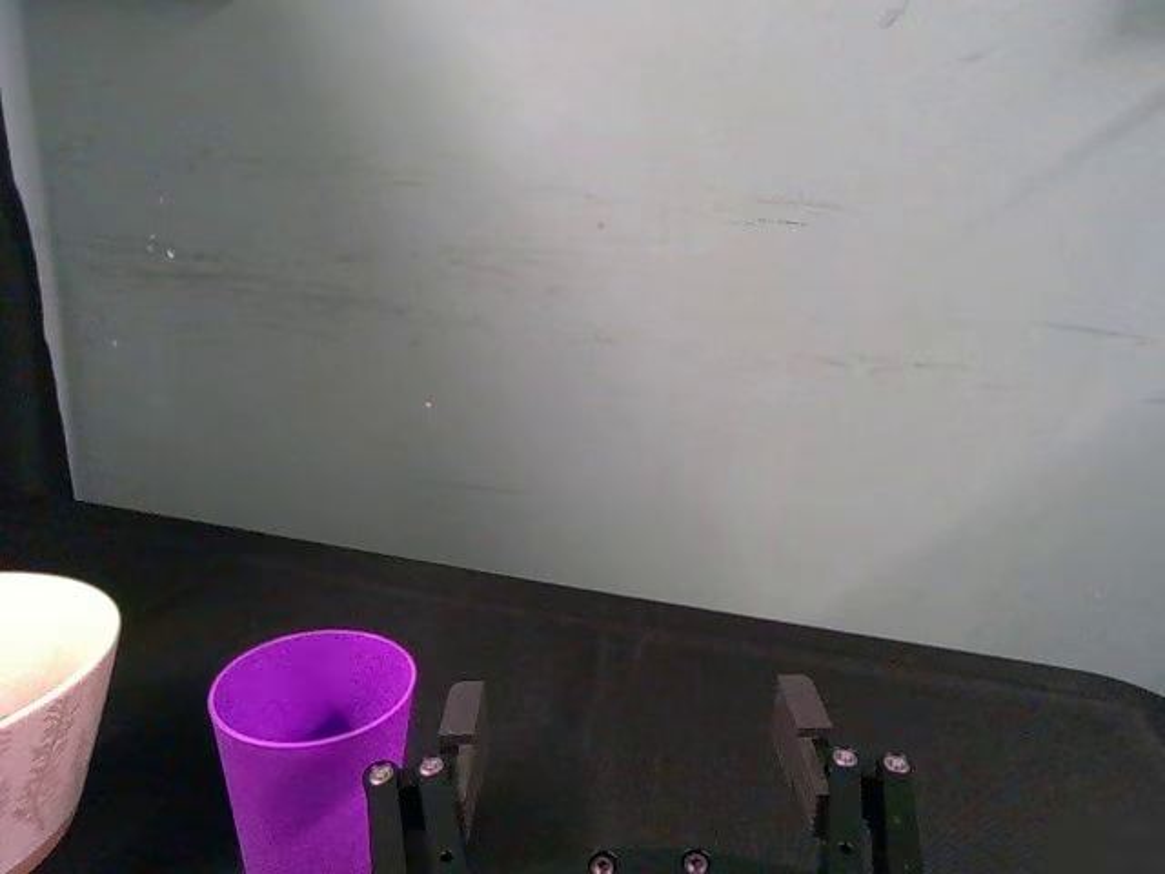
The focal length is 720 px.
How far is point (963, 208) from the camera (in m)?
0.649
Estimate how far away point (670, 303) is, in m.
0.720
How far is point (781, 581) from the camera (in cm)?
76.9
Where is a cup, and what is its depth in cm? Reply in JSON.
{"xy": [310, 709], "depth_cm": 26.1}
